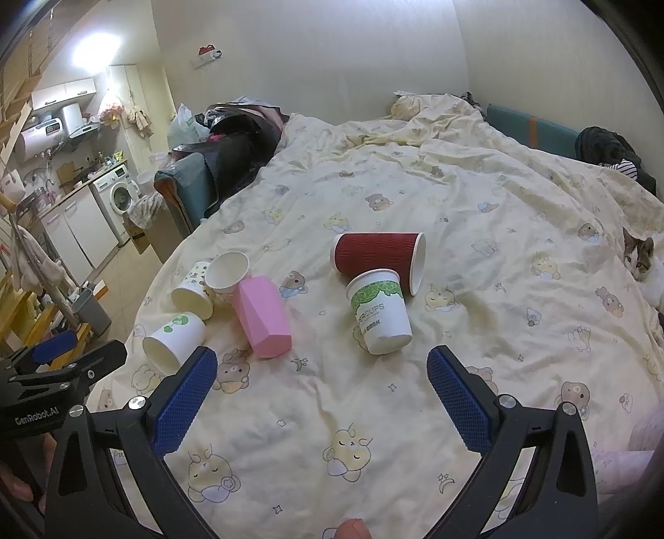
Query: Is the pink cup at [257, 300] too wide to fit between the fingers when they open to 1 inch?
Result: Yes.
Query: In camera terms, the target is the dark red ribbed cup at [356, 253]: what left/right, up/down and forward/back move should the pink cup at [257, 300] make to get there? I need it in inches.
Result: Right by 5.0 inches; up by 2.4 inches; forward by 1.5 inches.
